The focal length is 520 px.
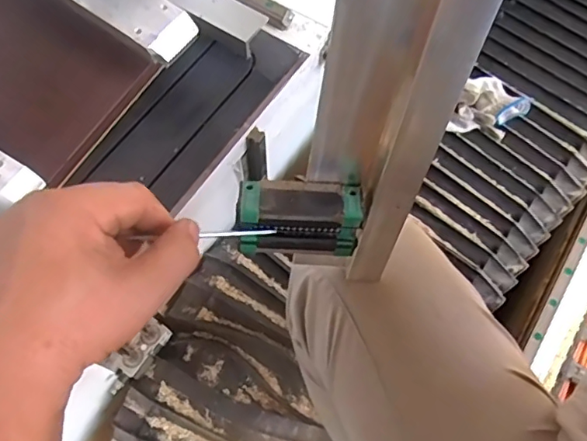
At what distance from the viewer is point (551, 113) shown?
2.838 feet

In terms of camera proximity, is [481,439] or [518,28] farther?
[518,28]

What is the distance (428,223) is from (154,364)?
0.449 m

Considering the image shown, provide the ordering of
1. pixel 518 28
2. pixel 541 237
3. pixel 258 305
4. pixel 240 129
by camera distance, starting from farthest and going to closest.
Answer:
1. pixel 518 28
2. pixel 541 237
3. pixel 258 305
4. pixel 240 129

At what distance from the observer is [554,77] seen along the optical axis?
35.29 inches

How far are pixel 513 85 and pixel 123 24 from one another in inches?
25.71

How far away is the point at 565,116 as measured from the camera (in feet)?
2.830

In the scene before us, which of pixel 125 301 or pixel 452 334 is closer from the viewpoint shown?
pixel 125 301

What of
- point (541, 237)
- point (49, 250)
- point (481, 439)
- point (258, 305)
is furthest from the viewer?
point (541, 237)

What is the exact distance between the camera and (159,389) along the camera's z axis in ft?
2.188

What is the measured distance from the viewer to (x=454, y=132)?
0.852m

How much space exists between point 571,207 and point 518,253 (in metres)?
0.133

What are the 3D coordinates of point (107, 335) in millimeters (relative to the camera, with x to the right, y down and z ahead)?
(-91, 56, 253)

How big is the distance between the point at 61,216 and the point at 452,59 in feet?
0.654

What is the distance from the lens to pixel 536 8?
95.2cm

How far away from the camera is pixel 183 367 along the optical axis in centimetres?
67.2

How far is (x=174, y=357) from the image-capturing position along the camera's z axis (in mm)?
700

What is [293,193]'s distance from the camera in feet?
1.025

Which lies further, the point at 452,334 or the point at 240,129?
the point at 240,129

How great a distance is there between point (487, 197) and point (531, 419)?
18.89 inches

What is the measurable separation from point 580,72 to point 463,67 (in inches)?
31.02

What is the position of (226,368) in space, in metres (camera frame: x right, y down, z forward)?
(-0.086, 0.189, 0.661)

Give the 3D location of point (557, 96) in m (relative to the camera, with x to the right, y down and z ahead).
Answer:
(0.451, -0.211, 0.885)
